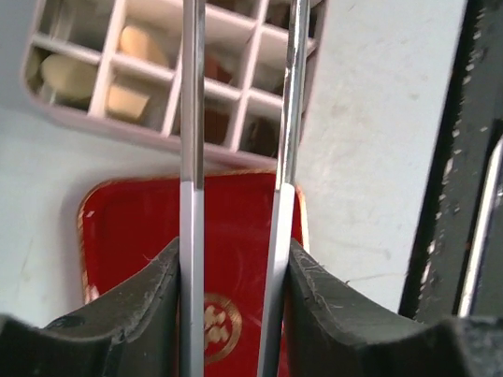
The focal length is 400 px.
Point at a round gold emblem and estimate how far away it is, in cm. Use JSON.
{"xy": [222, 317], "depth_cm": 31.7}
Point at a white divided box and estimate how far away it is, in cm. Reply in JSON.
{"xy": [102, 65], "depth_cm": 24.9}
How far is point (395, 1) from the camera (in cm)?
36.7
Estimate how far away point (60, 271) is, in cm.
28.9
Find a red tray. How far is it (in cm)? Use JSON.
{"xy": [129, 208], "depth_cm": 29.9}
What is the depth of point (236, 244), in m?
0.321
